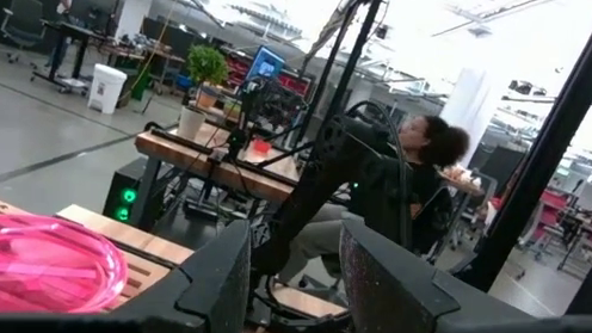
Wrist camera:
### Does the camera see the spot at [13, 213] from a shorter distance than the spot at [146, 61]? Write 1 for yes and 0 for no.
1

### From where the camera stands, is the spot at [118, 62] or the spot at [88, 137] closer? Reply in plain English.
The spot at [88, 137] is the nearer one.

### Work out which of the spot at [105, 257] and the spot at [67, 14] is closer to the camera. Reply in plain English.
Should be the spot at [105, 257].

### Please determine how far apart the spot at [13, 213] and the spot at [105, 257] are. Reply in plain English.
Roughly 0.13 m in a straight line.

### I'd like the distance from the camera to the spot at [430, 20]. Reply in plain English.
The depth is 5.11 m.

